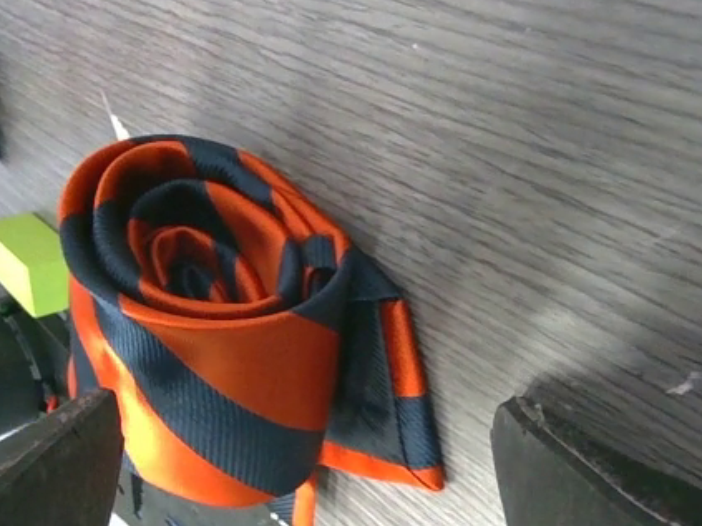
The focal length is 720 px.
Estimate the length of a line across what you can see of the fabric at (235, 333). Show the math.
Actual size: about 8.8 cm
Edge pixels: (186, 138), (276, 497)
Size in the image = sqrt((276 - 186)^2 + (497 - 138)^2) = 370 px
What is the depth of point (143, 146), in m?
0.167
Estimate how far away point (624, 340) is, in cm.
12.6
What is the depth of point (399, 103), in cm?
14.7
